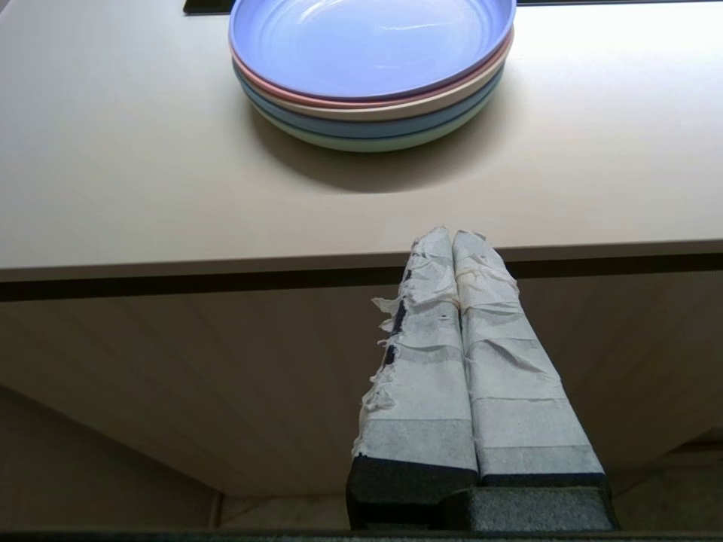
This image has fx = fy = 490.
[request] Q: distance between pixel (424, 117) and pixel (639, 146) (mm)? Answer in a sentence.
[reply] The distance from pixel (424, 117) to pixel (639, 146) is 142 mm.
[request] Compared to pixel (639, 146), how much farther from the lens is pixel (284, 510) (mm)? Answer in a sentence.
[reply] From the camera, pixel (284, 510) is more distant than pixel (639, 146) by 636 mm.
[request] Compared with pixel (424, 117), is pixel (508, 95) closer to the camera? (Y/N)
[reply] N
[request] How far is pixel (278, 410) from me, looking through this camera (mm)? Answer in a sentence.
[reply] Pixel (278, 410) is at a depth of 508 mm.
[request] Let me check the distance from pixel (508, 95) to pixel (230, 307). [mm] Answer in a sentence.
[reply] From pixel (508, 95) to pixel (230, 307) it is 231 mm.
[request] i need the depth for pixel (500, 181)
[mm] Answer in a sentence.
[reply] The estimated depth of pixel (500, 181) from the camera is 290 mm.
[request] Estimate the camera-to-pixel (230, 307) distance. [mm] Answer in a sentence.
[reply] Seen from the camera, pixel (230, 307) lies at a depth of 322 mm.
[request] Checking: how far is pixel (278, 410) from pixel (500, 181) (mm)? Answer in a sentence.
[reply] The real-world distance between pixel (278, 410) and pixel (500, 181) is approximately 339 mm.
